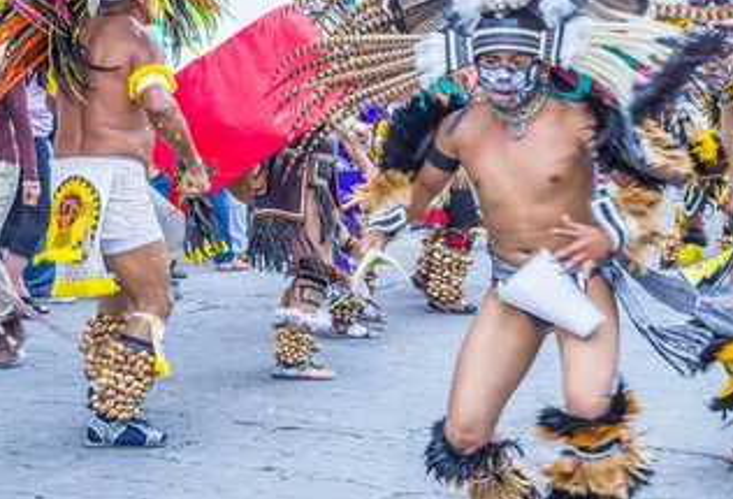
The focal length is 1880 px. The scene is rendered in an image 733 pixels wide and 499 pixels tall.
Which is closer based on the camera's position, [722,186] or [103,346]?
[103,346]

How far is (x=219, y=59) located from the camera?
8.05 metres

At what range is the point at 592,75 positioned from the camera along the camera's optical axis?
5.24 metres

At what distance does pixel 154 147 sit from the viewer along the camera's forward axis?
7970 mm

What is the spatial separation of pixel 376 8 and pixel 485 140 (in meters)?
0.54

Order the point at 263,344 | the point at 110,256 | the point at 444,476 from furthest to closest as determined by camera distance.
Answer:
the point at 263,344, the point at 110,256, the point at 444,476

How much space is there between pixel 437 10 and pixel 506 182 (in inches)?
21.5

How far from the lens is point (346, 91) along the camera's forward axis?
5.65 meters

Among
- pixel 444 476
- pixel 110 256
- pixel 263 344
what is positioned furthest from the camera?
pixel 263 344

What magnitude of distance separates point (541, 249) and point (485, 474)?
648mm

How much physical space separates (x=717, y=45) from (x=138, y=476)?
274 cm

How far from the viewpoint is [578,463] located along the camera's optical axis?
5.17m

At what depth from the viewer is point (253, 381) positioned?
8497 mm

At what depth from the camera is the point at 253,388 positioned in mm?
8342

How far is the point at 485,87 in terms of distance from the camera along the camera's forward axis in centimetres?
529

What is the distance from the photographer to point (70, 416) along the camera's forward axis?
305 inches

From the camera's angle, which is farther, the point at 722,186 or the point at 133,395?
the point at 722,186

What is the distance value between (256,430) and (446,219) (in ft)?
10.0

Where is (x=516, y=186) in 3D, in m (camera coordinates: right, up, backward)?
(0.42, 0.18, -5.35)

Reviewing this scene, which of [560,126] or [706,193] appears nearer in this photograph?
[560,126]

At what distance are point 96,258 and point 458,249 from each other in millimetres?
3476

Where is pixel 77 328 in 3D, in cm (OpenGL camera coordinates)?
(-150, -41, -978)

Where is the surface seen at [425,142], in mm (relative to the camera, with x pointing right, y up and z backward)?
(176, 318, -5609)
